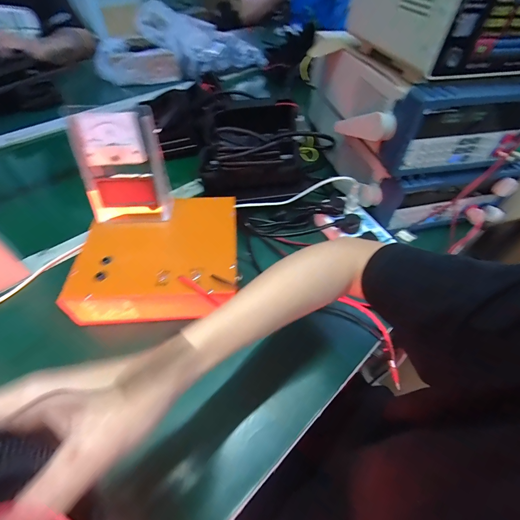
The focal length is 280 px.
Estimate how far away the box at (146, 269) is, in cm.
39.3
